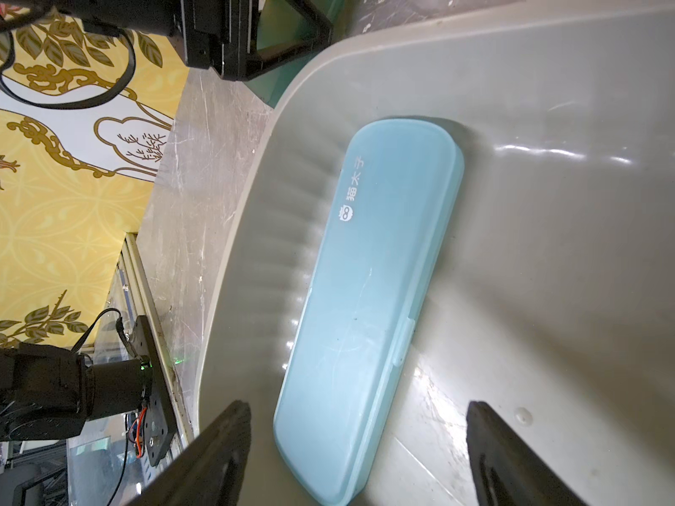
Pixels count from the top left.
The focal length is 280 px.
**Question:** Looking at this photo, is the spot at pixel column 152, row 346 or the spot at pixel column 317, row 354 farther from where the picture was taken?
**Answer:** The spot at pixel column 152, row 346

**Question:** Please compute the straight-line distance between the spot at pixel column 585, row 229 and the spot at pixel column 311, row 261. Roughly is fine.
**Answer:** 7 inches

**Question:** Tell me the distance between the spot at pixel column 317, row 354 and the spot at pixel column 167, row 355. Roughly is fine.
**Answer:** 13 inches

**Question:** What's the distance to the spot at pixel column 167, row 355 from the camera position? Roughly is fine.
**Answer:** 16 inches

